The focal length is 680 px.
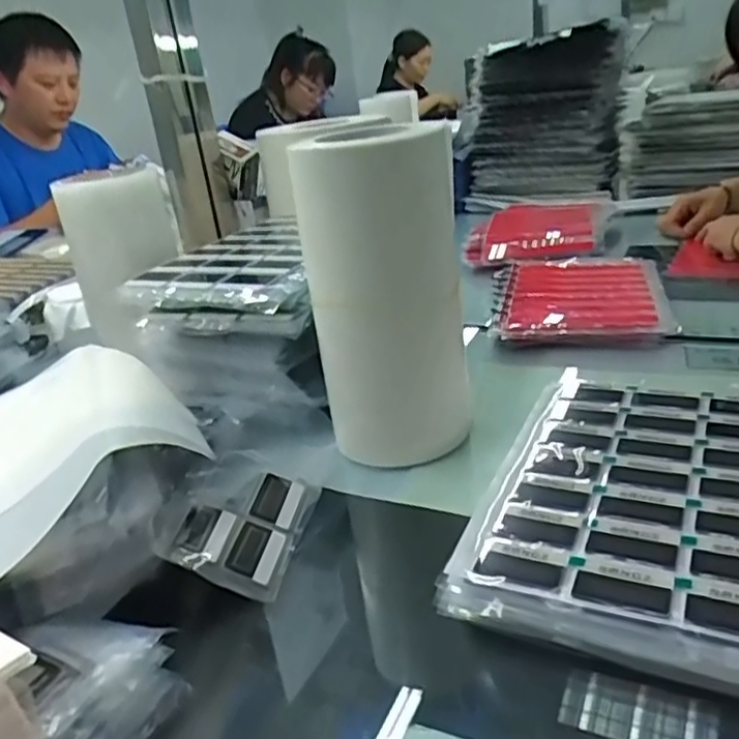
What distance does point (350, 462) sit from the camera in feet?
2.03

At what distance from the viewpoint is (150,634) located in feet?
1.30

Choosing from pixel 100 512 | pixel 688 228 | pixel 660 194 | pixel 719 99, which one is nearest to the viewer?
pixel 100 512

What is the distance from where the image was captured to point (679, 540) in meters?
0.44

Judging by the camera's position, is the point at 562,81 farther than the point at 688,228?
Yes

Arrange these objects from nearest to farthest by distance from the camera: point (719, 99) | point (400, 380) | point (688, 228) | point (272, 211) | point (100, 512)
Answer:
point (100, 512), point (400, 380), point (272, 211), point (688, 228), point (719, 99)

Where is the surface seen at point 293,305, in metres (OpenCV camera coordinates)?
(-0.069, -0.058, 0.616)

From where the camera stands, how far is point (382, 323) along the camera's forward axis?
599 mm

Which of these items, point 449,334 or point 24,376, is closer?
point 449,334

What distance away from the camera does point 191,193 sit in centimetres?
98.3

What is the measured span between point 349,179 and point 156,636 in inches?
13.12

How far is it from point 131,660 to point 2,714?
7.4 centimetres

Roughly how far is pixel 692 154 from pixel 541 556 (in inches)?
57.56

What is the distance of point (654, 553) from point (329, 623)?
1098mm

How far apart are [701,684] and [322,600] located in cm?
112.1

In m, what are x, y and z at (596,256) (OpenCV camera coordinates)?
(0.347, -0.173, 1.040)

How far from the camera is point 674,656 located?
1.230 ft

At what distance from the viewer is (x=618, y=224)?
132.0cm

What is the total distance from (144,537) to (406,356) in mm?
274

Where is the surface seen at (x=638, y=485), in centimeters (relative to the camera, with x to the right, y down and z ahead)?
(19.4, 8.4, 49.2)

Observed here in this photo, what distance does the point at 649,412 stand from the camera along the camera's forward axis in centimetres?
58.3

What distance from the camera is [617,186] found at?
1.61 meters

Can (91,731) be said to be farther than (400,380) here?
No
